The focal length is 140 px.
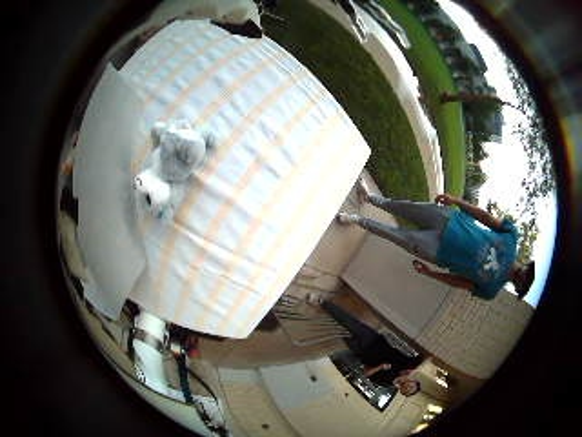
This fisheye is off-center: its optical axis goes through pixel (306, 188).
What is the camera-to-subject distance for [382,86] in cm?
127.3

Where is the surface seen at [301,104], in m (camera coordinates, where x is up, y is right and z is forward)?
(0.196, -0.005, 0.242)

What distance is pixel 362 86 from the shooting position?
1150 millimetres

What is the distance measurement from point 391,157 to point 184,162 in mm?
2018

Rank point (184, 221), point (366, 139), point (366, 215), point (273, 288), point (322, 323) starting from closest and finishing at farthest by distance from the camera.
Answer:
point (184, 221), point (273, 288), point (322, 323), point (366, 139), point (366, 215)

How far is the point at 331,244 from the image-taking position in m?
1.374

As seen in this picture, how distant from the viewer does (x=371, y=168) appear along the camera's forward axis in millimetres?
1410

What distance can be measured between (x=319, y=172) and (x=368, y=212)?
57.74 inches

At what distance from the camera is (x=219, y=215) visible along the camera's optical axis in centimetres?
21.8

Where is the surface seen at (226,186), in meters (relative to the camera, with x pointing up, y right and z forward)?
(0.024, -0.133, 0.215)

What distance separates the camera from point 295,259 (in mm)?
315

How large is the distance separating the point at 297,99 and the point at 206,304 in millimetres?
505

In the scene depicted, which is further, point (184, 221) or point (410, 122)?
point (410, 122)

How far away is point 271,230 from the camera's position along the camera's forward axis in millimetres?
272

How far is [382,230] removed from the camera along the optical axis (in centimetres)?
99.9

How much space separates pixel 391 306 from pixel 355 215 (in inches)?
39.56

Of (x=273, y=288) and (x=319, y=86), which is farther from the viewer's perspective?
(x=273, y=288)

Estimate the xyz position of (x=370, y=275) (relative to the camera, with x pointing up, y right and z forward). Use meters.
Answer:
(-0.842, 0.746, 1.317)

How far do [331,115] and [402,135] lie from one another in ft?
6.848

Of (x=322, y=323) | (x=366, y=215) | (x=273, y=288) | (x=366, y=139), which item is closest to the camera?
(x=273, y=288)

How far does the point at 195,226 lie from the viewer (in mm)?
200

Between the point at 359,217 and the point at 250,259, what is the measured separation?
1204 millimetres

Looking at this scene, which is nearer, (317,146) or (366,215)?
(317,146)
